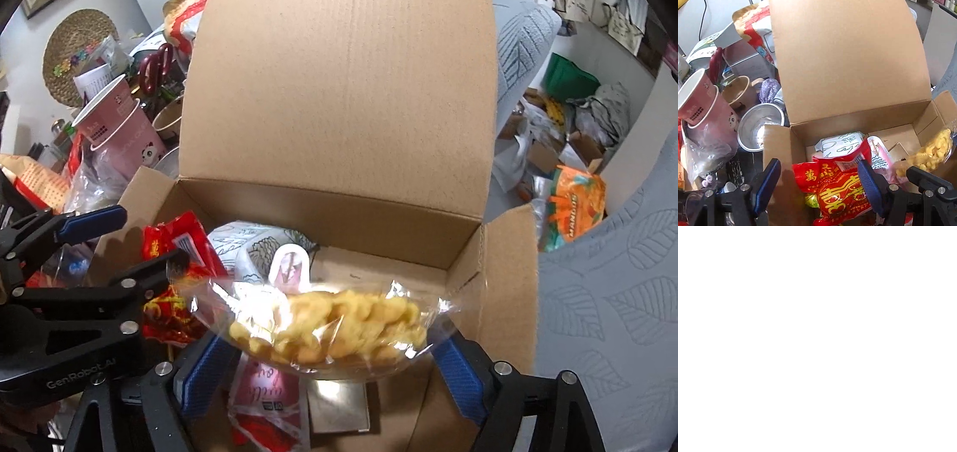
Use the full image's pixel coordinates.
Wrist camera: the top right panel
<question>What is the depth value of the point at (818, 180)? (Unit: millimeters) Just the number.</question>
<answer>131</answer>
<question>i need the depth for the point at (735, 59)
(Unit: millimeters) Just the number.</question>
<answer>254</answer>
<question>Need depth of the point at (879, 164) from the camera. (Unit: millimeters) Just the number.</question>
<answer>158</answer>
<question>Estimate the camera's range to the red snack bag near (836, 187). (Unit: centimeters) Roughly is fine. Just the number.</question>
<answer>12</answer>
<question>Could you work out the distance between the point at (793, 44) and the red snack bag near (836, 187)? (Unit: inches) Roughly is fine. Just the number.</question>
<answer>7</answer>
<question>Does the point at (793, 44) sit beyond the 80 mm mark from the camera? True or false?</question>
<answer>true</answer>
